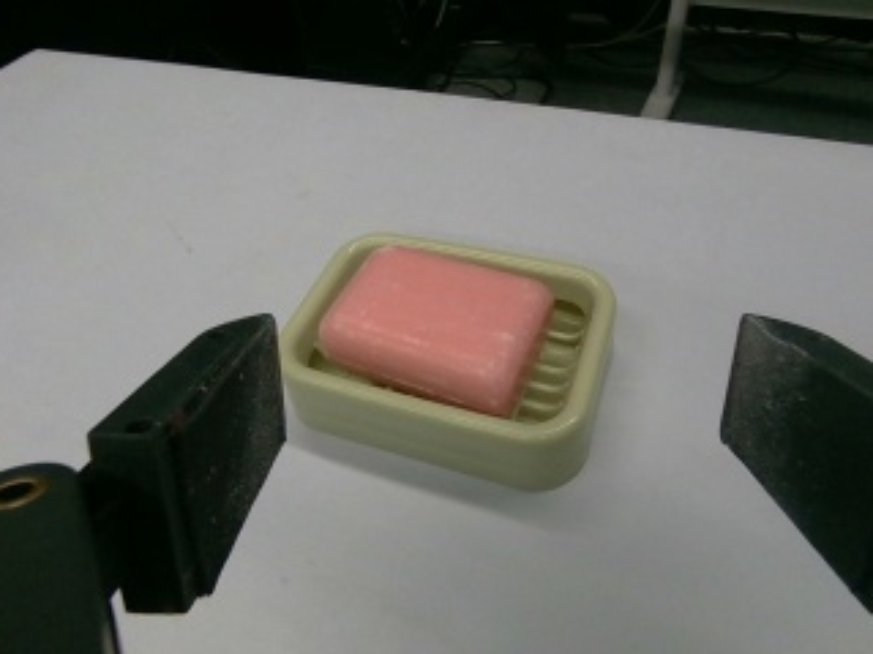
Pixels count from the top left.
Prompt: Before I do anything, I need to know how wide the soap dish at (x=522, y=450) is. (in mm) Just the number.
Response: 122

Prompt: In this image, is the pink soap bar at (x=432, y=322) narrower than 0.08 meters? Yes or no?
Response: Yes.

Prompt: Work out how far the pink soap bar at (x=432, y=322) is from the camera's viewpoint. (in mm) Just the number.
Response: 211

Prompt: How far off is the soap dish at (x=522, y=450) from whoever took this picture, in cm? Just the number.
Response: 20

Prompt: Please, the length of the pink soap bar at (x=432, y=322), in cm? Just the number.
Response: 8

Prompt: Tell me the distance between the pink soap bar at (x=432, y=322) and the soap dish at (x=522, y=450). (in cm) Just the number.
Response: 5

